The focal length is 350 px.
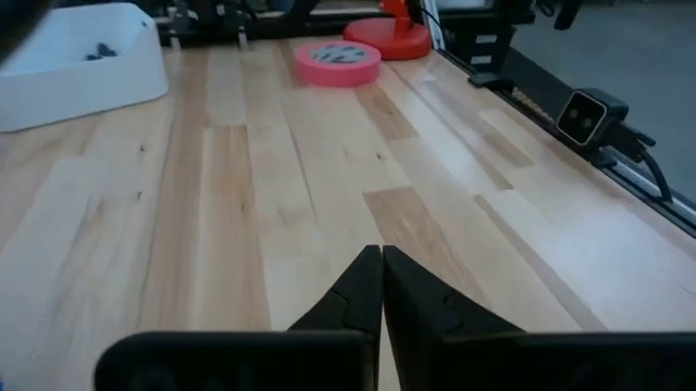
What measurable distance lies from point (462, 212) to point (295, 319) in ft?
0.53

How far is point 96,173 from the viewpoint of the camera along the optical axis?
315 millimetres

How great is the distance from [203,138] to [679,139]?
8.206 feet

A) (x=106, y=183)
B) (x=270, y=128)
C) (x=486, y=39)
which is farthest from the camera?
(x=486, y=39)

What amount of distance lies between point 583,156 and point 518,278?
190 mm

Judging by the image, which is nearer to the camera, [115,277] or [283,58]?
[115,277]

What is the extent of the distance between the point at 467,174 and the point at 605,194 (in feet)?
0.41

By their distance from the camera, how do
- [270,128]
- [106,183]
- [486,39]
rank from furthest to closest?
[486,39] → [270,128] → [106,183]

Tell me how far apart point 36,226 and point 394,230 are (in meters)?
0.27

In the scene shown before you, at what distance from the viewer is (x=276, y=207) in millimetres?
285

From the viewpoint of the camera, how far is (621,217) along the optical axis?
0.29 meters

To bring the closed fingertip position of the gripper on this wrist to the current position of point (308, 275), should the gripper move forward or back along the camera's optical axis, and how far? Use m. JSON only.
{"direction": "forward", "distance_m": 0.130}

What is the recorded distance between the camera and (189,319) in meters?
0.21

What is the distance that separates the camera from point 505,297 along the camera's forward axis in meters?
0.23

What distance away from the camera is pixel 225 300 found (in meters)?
0.22

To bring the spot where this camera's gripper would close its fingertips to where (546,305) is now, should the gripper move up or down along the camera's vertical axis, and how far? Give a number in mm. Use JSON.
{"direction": "down", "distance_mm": 51}

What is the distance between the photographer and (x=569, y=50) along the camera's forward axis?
303.7cm

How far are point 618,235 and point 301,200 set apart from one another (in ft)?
0.84

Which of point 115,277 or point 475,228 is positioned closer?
point 115,277

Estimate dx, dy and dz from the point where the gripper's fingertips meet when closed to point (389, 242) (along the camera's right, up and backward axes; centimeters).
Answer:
(1.9, -1.3, -15.3)

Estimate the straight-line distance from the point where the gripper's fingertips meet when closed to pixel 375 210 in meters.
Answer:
0.18

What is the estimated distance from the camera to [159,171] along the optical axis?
1.049 feet

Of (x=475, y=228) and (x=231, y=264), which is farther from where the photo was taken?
(x=475, y=228)

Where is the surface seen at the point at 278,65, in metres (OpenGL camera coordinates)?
(-0.105, 0.197, -0.517)

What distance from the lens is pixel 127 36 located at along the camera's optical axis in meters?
0.47

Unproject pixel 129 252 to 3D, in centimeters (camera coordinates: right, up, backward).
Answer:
(-15.8, -3.8, -25.1)

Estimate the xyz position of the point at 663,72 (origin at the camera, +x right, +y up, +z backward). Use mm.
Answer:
(2363, 957, -2627)
